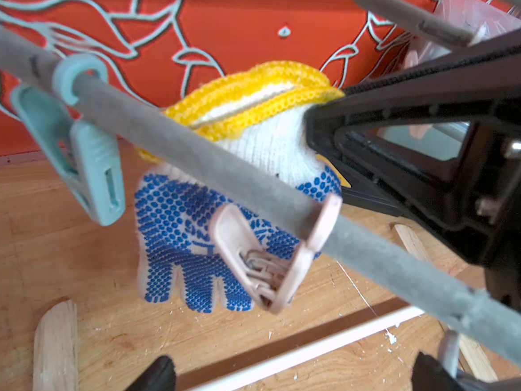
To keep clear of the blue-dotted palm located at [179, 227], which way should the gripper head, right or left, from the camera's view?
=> right
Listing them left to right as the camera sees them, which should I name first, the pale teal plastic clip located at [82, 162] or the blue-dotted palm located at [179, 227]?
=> the pale teal plastic clip
